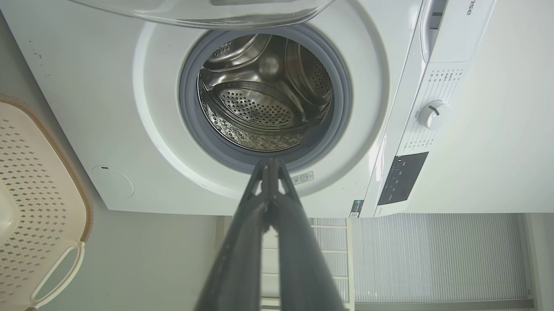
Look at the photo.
Depth of the spot at pixel x=483, y=163 from the viewer in inches?
21.5 in

Looking at this photo, what's the depth of the spot at pixel x=300, y=167 in inches?
21.3 in

The spot at pixel x=507, y=78 is how far from the spot at pixel x=471, y=137 in inches?
5.4 in

